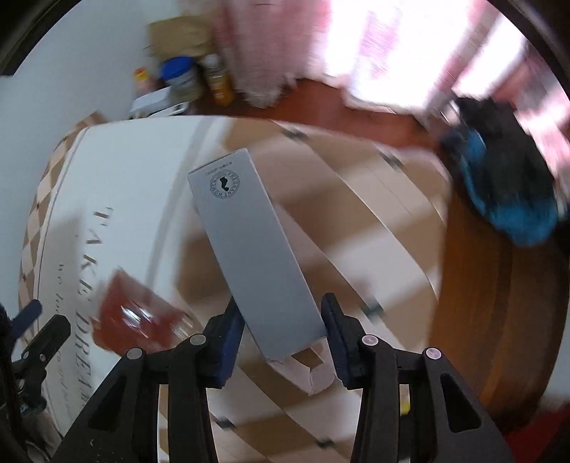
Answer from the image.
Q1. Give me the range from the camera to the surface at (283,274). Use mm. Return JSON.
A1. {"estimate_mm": 101}

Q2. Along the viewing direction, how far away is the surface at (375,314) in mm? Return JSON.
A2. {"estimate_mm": 135}

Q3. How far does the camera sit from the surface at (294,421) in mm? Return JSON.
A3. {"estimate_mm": 122}

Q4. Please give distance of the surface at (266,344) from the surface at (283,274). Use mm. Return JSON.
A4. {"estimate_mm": 37}

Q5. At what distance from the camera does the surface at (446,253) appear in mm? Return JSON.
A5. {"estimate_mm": 556}

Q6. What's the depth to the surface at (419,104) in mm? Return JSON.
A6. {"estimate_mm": 554}

